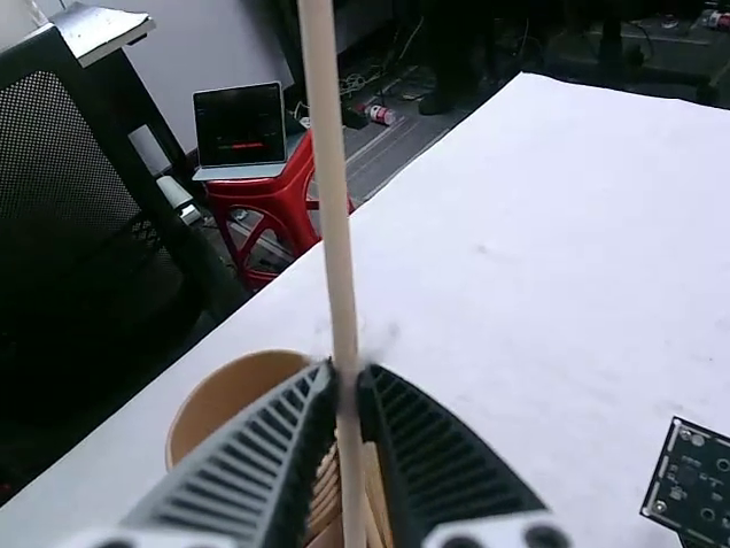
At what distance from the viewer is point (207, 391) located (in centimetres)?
22.6

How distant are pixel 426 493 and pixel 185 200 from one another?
0.811m

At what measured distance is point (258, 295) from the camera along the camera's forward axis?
0.544 m

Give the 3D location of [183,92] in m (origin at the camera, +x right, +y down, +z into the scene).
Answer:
(-0.696, -0.693, 1.993)

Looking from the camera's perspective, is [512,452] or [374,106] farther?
[374,106]

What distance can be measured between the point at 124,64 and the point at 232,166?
0.591 metres

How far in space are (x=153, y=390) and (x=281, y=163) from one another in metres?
0.864

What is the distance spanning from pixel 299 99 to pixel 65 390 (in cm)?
183.3

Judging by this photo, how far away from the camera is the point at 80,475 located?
1.470 ft

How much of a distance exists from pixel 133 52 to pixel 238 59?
1.356ft

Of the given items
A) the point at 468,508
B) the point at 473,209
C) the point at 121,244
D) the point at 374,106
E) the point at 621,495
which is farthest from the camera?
the point at 374,106

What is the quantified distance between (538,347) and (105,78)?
1.593 meters

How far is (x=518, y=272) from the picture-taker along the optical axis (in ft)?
1.549

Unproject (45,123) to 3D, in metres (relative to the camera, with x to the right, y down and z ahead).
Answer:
(-0.359, -0.169, 0.585)

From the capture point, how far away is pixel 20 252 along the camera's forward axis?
25.01 inches

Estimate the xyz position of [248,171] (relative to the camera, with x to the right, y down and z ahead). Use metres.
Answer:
(-0.286, -0.251, 1.274)

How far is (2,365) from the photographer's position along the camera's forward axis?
68.0cm

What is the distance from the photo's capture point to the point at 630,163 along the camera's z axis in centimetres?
53.2

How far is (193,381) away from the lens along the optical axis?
48.6 centimetres

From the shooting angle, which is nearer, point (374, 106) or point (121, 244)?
point (121, 244)

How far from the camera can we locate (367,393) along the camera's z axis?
122 mm

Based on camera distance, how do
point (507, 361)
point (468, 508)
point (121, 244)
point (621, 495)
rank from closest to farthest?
point (468, 508)
point (621, 495)
point (507, 361)
point (121, 244)

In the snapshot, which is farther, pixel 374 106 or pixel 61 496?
pixel 374 106
